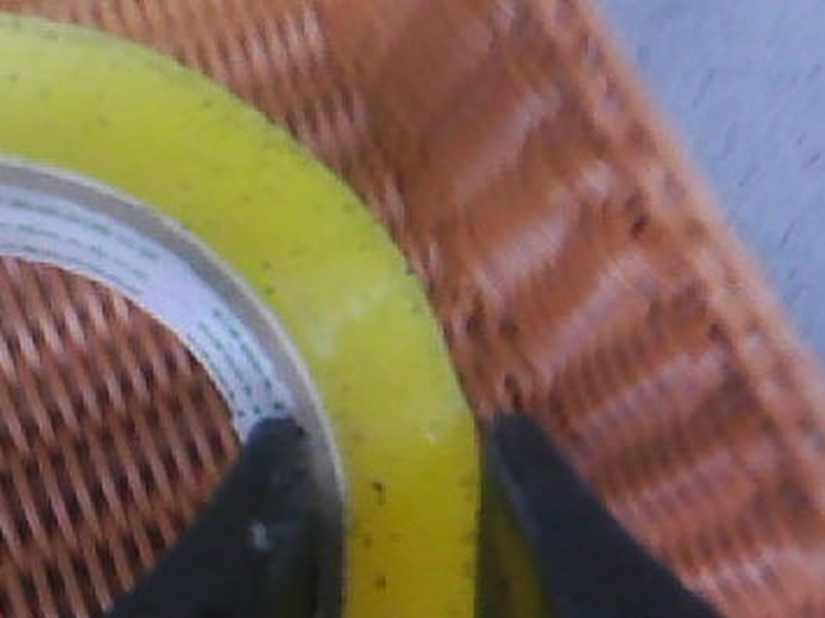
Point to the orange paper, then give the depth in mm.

not in frame

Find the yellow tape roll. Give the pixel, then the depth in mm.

(68, 117), 110 millimeters

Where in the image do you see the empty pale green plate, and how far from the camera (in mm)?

no empty pale green plate in this image

